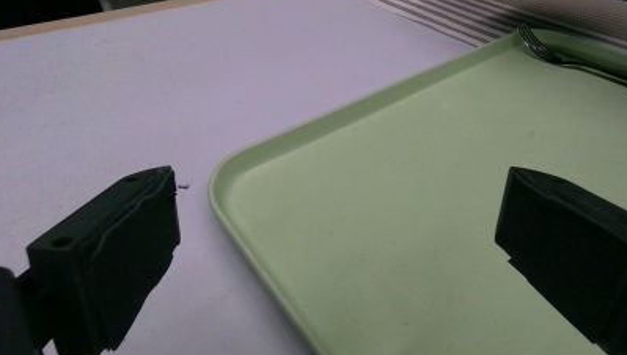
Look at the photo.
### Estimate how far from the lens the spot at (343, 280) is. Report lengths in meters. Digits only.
0.161

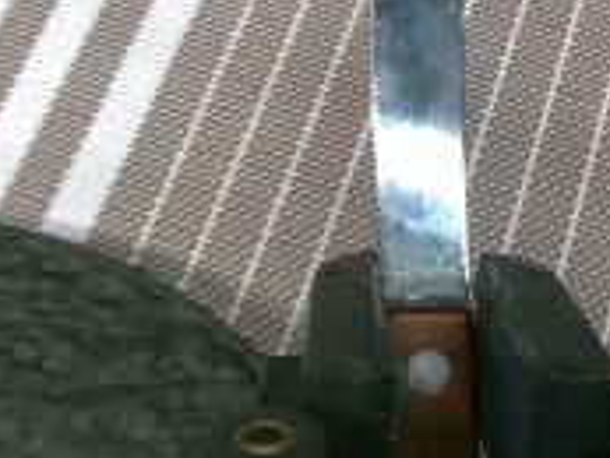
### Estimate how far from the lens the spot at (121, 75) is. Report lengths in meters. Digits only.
0.190

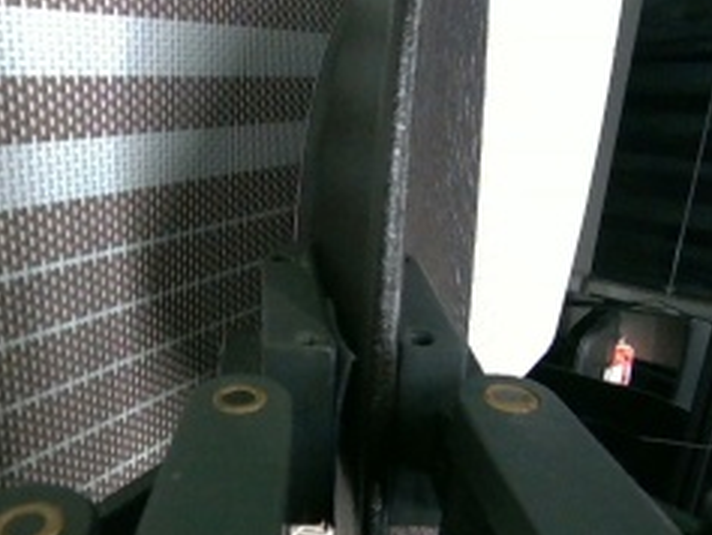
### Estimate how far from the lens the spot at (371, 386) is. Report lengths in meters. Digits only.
0.080

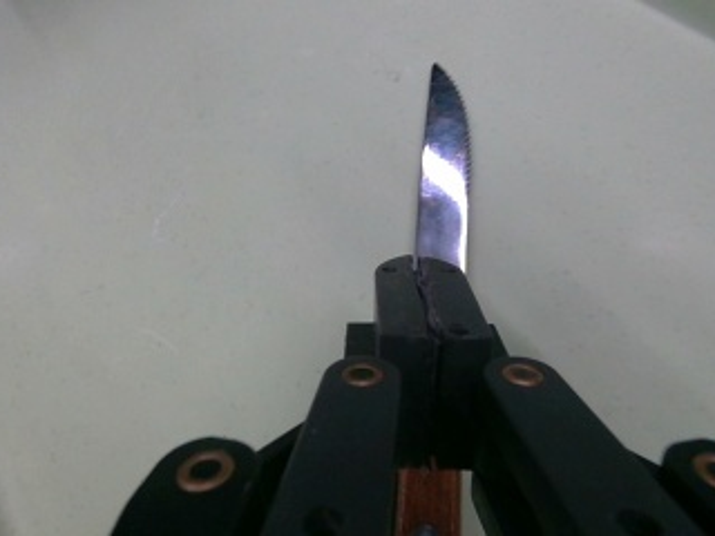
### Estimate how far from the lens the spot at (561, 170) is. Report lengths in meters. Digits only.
0.145

